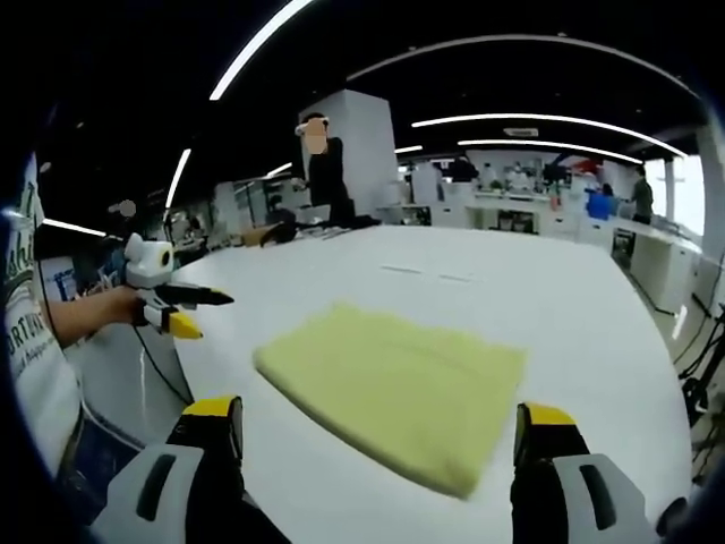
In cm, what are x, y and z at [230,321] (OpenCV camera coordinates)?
(-34.4, 6.9, 49.5)

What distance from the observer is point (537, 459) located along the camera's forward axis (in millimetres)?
53

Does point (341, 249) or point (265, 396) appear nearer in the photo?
point (265, 396)

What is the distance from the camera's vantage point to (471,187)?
2.256 metres

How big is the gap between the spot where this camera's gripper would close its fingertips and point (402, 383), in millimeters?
161

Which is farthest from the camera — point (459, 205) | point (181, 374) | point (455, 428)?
point (459, 205)

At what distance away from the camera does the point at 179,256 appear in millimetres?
3632

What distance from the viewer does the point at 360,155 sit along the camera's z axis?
2.801 meters

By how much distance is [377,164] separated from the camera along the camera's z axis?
3026mm

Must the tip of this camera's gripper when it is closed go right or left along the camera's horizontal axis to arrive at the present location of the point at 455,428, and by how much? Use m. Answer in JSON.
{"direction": "right", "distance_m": 0.070}

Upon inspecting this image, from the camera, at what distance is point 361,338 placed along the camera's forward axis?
14.69 inches

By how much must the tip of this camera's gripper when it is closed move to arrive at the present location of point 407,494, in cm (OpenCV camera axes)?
(1.6, 12.0, 2.5)

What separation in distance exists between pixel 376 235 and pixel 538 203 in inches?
68.29

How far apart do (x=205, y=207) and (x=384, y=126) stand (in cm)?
392.5

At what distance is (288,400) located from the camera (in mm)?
273

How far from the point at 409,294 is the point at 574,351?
1.092 feet

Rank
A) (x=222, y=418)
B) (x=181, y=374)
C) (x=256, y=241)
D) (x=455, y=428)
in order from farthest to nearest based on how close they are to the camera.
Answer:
(x=256, y=241) > (x=181, y=374) > (x=455, y=428) > (x=222, y=418)

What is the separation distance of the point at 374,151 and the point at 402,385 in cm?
337.1

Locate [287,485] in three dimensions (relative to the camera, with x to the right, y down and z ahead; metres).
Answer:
(-0.086, 0.188, 0.166)

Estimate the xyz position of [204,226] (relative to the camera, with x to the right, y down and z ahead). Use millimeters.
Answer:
(-3604, -1398, 4001)

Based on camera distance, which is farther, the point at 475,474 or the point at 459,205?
the point at 459,205

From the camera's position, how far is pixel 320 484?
6.64 inches

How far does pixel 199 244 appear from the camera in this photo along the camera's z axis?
3.982 m

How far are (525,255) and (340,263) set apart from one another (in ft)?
1.880

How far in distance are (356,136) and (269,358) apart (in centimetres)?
316.1

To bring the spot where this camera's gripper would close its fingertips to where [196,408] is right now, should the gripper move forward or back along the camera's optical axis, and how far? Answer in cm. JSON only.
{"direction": "back", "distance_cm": 5.5}

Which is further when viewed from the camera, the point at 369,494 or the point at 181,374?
the point at 181,374
